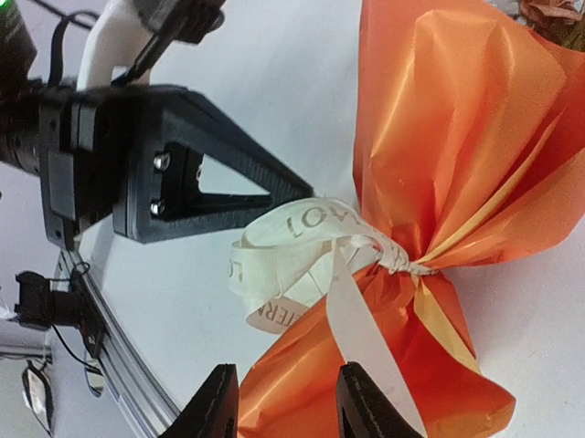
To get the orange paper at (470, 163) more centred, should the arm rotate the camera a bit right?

yes

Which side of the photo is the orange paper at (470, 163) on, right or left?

right

